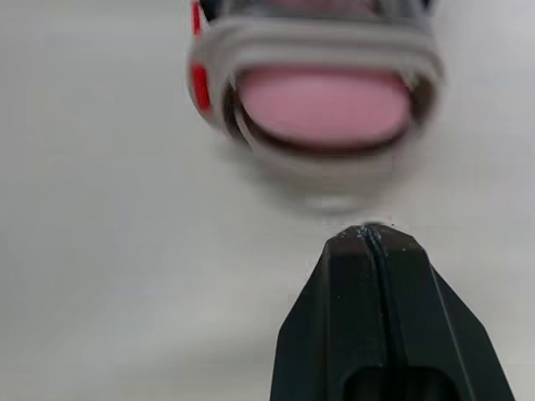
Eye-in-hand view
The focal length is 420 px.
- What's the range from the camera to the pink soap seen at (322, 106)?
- Close to 11.7 cm.
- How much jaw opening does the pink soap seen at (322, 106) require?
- Approximately 2.2 cm.
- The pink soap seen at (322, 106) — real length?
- Around 4.8 cm long.
